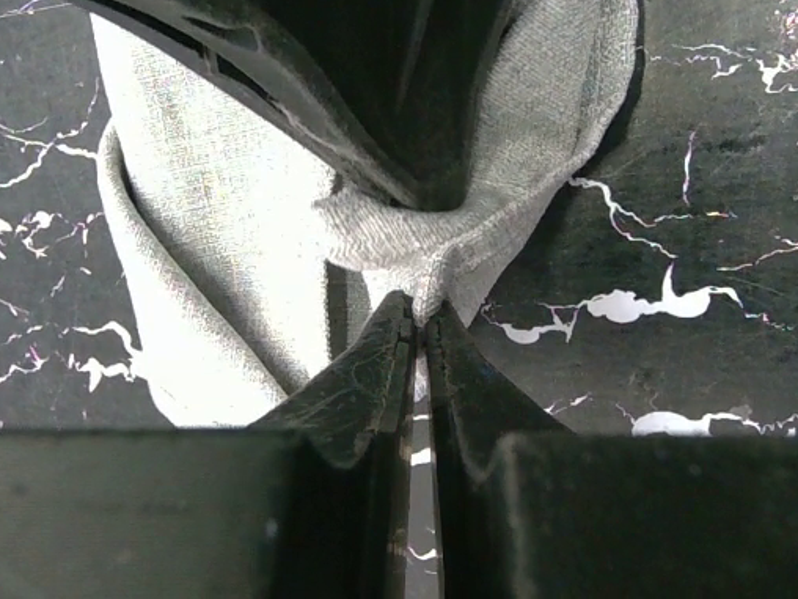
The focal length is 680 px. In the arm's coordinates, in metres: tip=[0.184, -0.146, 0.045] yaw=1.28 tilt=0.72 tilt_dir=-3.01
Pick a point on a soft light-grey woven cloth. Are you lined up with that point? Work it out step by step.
Soft light-grey woven cloth: pixel (228, 220)
Spot straight below the gripper: (465, 266)
Gap right in the picture ≈ -0.065 m
Gap up in the picture ≈ 0.011 m
Picture right, in the arm's axes = (cos(yaw), sin(yaw)) = (cos(1.28), sin(1.28)) = (0.287, 0.958)
Picture up, in the arm's axes = (-sin(yaw), cos(yaw)) = (-0.958, 0.287)
Move = gap right * picture right + gap up * picture up = -0.065 * (0.287, 0.958) + 0.011 * (-0.958, 0.287) = (-0.029, -0.059) m
Goal = tip + move = (0.184, -0.146) + (-0.029, -0.059) = (0.155, -0.205) m
Distance to move = sqrt((-0.029)^2 + (-0.059)^2) = 0.066 m
Lined up (within 0.02 m)? 0.066 >= 0.02, so no
